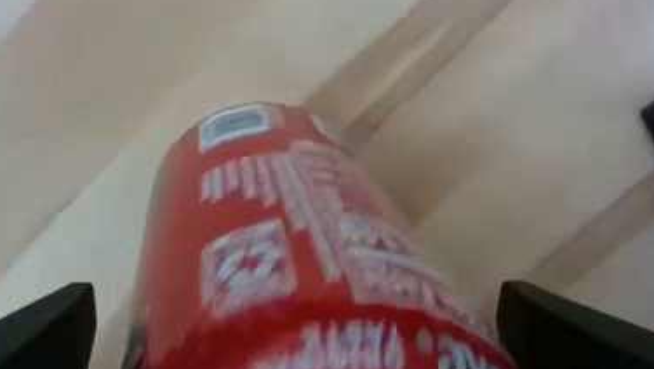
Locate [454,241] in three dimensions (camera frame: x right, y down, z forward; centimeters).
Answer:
(4.4, 2.0, 20.2)

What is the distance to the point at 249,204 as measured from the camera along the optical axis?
9.3 centimetres

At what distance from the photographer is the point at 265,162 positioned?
10.9 centimetres

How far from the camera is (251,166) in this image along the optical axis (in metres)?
0.107

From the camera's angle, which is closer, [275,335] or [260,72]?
[275,335]

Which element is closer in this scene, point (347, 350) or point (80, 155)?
point (347, 350)

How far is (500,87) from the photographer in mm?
184

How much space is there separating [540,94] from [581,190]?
4.0 cm

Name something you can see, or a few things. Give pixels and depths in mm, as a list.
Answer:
- red aluminium beverage can (308, 324): 66 mm

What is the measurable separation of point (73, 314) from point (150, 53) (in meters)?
0.092

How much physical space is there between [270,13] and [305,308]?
115mm

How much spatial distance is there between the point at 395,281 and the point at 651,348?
37 mm

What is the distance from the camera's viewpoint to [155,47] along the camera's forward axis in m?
0.159

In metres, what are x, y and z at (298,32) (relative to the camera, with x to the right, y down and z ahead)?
(-0.009, -0.044, 0.166)

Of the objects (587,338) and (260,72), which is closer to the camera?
(587,338)

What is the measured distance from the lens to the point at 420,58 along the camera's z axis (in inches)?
6.92

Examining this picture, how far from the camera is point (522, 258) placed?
0.210 meters

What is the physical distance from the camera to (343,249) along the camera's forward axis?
8.0 cm
